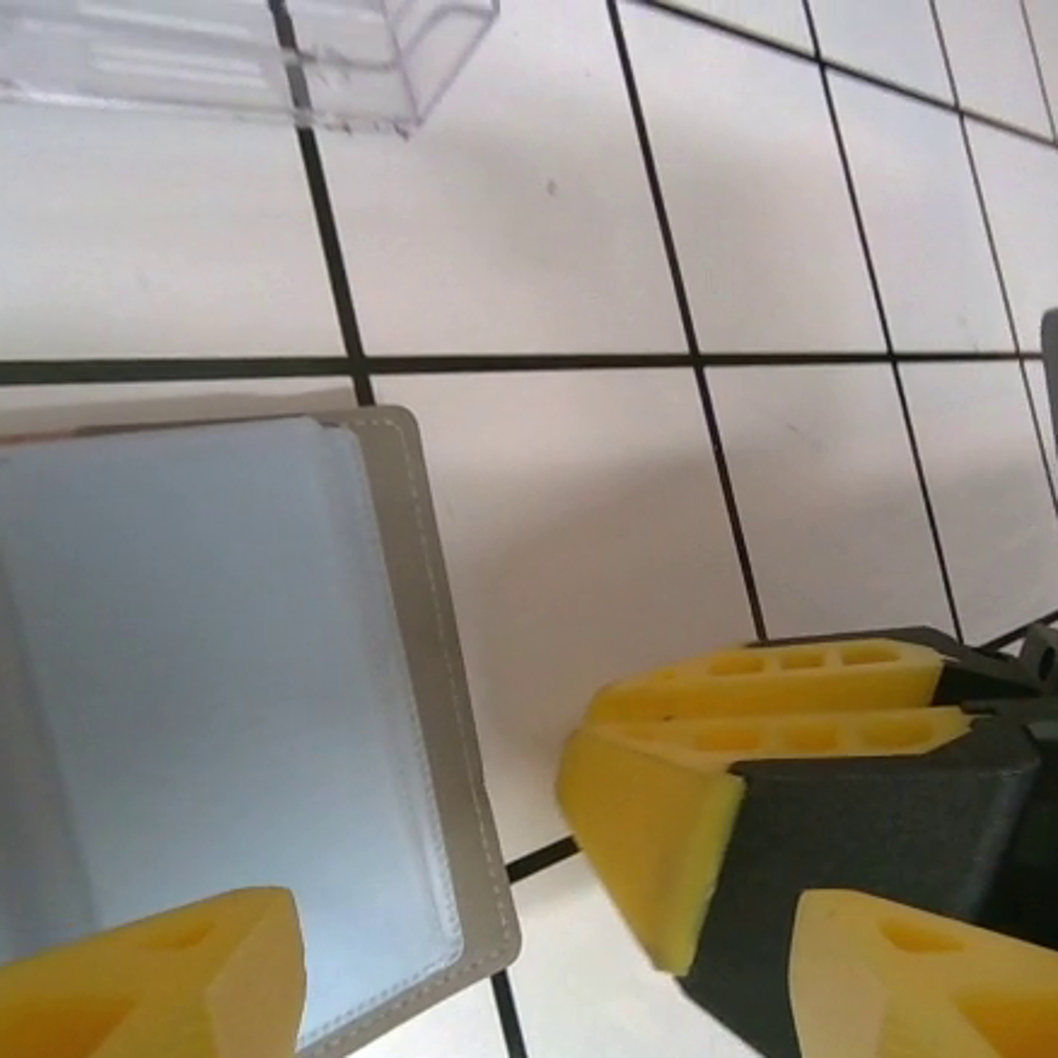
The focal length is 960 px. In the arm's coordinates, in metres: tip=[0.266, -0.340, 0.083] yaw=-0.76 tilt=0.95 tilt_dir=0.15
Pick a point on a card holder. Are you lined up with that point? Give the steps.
Card holder: at (204, 701)
Where the gripper would land if it went straight down: (260, 892)
Offset right in the image ≈ -0.011 m
Offset up in the image ≈ 0.028 m
Image right, in the arm's axes = (cos(yaw), sin(yaw)) = (cos(-0.76), sin(-0.76)) = (0.725, -0.689)
Image up, in the arm's axes = (-sin(yaw), cos(yaw)) = (0.689, 0.725)
Move = offset right * image right + offset up * image up = -0.011 * (0.725, -0.689) + 0.028 * (0.689, 0.725) = (0.011, 0.028) m
New position = tip + move = (0.266, -0.340) + (0.011, 0.028) = (0.277, -0.312) m
Distance to move = sqrt(0.011^2 + 0.028^2) = 0.030 m
Lined up (within 0.02 m)? 0.030 >= 0.02, so no
